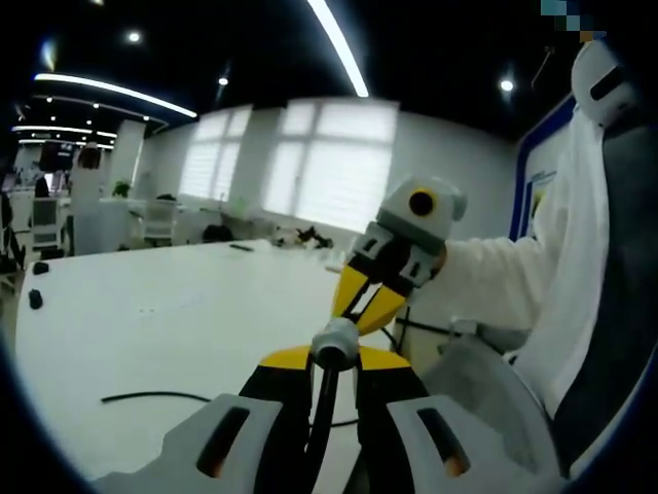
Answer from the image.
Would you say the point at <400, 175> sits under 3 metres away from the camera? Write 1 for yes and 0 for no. 1
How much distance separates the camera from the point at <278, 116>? 2.71 metres
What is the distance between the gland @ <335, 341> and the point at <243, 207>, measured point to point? 3.17 metres
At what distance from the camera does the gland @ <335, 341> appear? 0.09 metres
